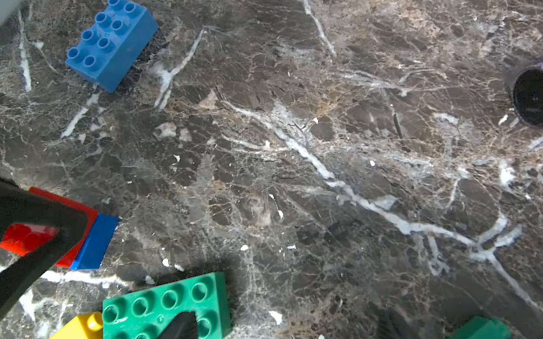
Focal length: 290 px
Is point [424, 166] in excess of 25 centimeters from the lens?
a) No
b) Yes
a)
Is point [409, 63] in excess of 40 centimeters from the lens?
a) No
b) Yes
a)
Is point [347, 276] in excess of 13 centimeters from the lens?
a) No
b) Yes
b)
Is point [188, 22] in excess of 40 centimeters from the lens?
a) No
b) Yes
a)
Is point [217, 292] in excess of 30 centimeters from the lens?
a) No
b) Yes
a)
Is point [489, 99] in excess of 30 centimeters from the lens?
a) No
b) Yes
a)
